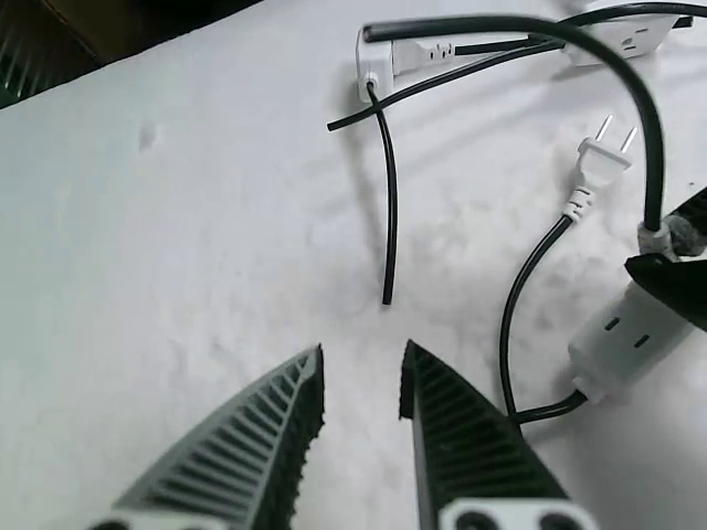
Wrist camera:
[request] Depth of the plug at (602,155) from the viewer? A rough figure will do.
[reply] about 0.22 m
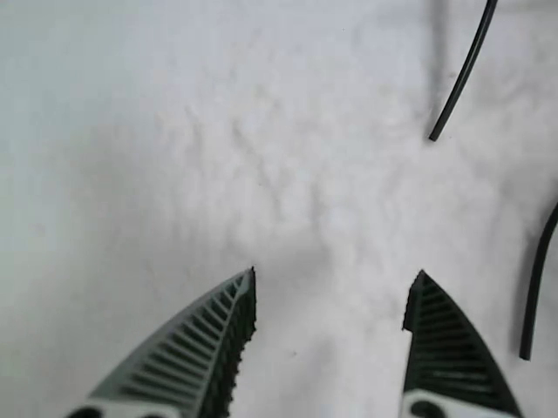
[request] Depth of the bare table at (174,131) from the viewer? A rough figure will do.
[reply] about 0.17 m
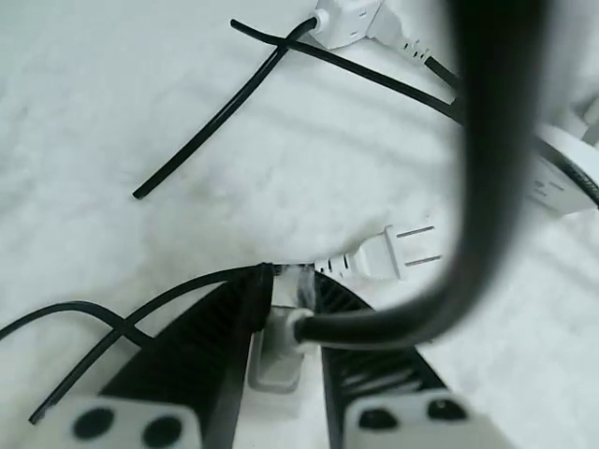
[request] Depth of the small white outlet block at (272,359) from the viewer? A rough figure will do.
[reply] about 0.12 m
